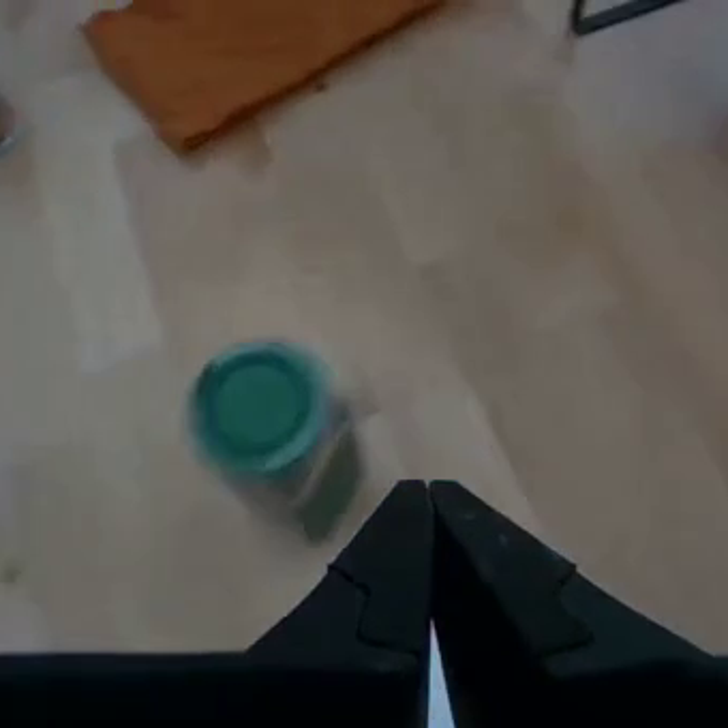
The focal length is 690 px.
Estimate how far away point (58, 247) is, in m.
0.37
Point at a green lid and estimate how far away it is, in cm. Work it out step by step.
Position in the image: (258, 407)
Edge pixels: (191, 410), (328, 410)
Size in pixels = 328 - 191 = 137 px
True size ~ 4.2 cm
Depth = focal length * true size / size in pixels = 690 * 4.2 / 137 = 21.2 cm
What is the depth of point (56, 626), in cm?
29.5
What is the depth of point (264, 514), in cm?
30.8
